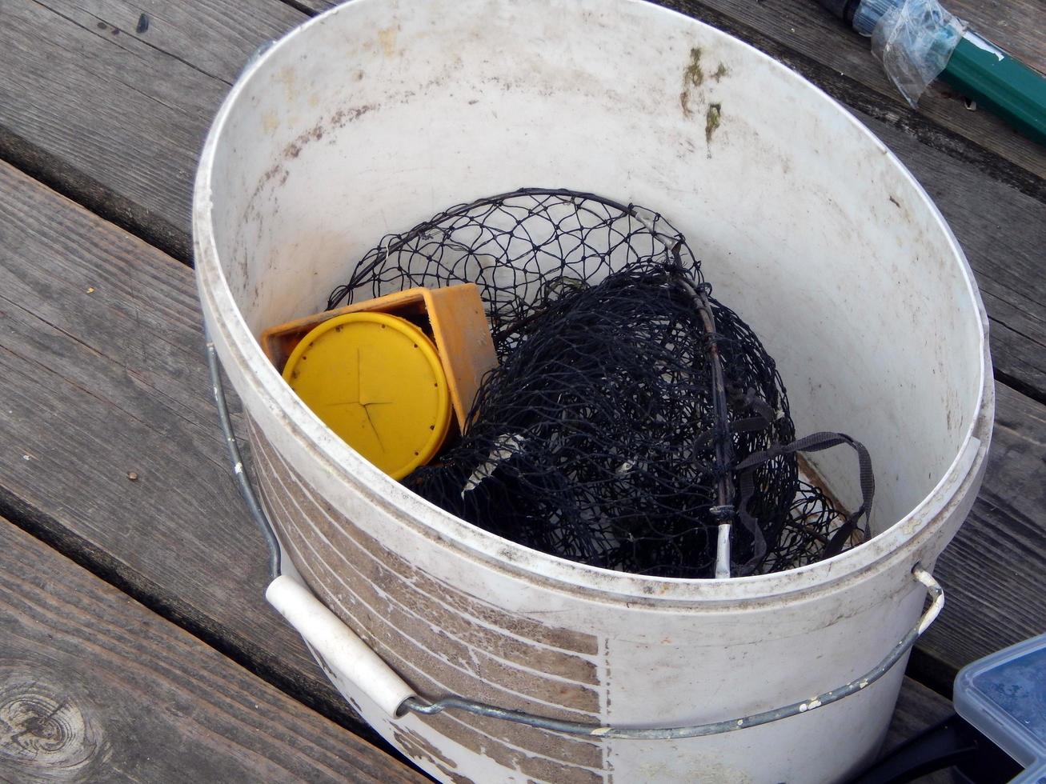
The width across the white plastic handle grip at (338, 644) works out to 0.019 m.
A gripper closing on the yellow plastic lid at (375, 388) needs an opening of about 0.091 m.
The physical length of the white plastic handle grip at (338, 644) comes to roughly 0.083 m.
